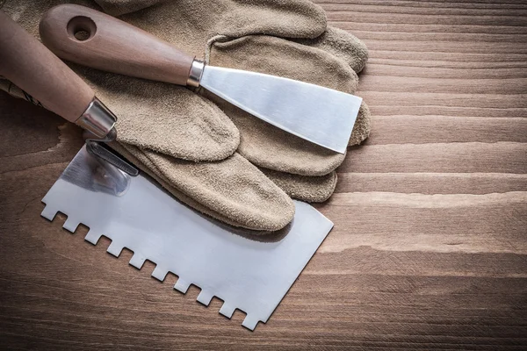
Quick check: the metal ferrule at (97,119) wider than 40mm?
nope
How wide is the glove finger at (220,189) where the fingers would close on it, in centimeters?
4.3cm
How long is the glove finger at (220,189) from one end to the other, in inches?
4.9in
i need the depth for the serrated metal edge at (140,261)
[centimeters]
51.4cm
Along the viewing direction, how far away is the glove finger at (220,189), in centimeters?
50.9cm
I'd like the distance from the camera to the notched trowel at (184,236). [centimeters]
51.7cm
